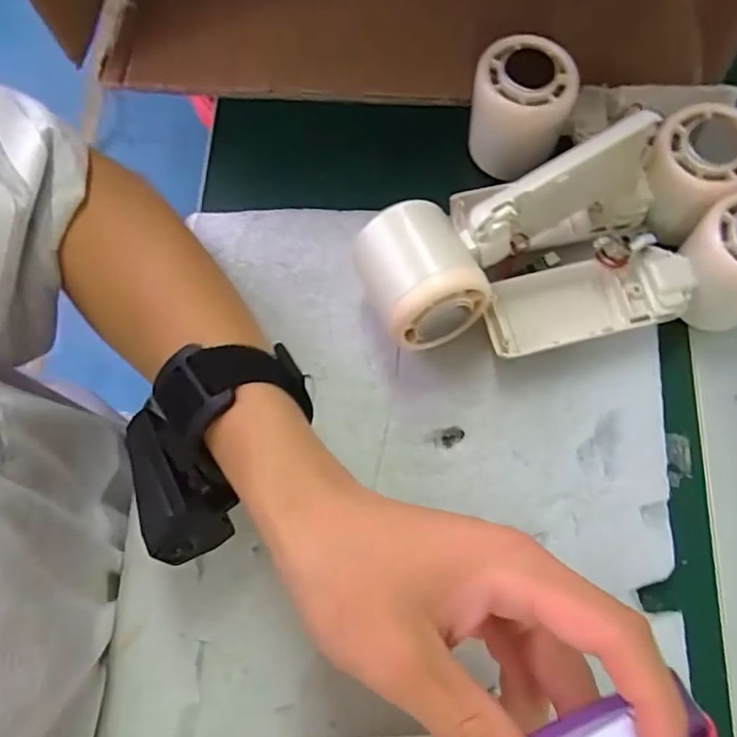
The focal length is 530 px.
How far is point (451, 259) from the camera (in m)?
0.25
